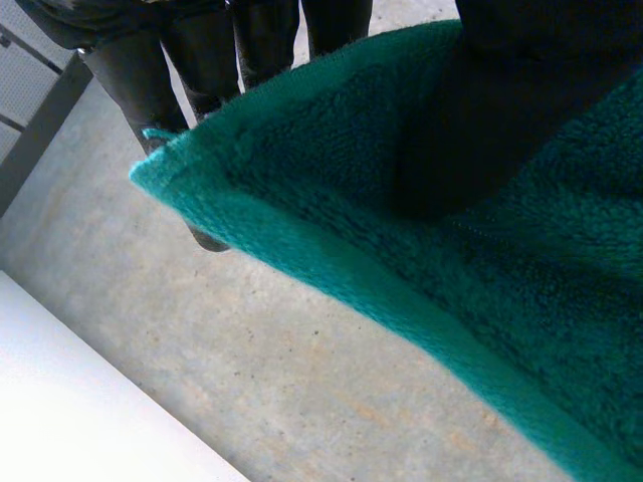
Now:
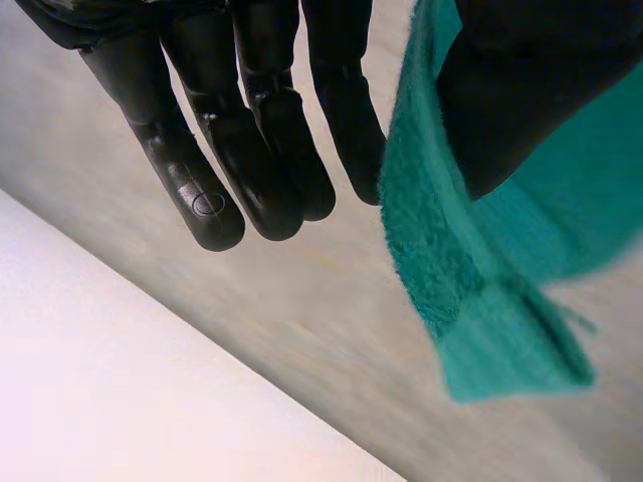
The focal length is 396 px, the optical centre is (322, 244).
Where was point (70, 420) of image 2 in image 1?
out of view
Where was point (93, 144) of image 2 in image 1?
[164, 296]
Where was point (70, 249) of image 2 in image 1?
[133, 394]
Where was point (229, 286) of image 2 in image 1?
[282, 436]
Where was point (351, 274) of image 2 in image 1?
[398, 429]
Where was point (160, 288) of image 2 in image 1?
[214, 435]
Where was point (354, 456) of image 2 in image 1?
out of view
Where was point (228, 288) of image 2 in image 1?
[281, 438]
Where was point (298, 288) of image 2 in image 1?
[348, 441]
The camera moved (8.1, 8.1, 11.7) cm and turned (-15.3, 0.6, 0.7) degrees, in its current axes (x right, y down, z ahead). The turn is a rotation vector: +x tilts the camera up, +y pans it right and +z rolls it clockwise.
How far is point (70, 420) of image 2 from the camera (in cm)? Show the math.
In image 1: out of view, so can't triangulate
Depth by eye: about 52.9 cm
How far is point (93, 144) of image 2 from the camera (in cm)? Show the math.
In image 1: (164, 296)
Lens distortion: small
With the camera's turn undone = (164, 296) rotated by (15.3, -0.6, -0.7) degrees = (159, 192)
Disparity in x = 159 - 93 = 66 px
Pixels from centre = 159 - 322 = -163 px
Depth = (focal length * move right - pixels from centre * move ahead) / disparity = (396 * 8.1 - (-163) * 11.7) / 66 = (3207.6 - (-1907.1)) / 66 = 5114.7 / 66 = 77.5 cm
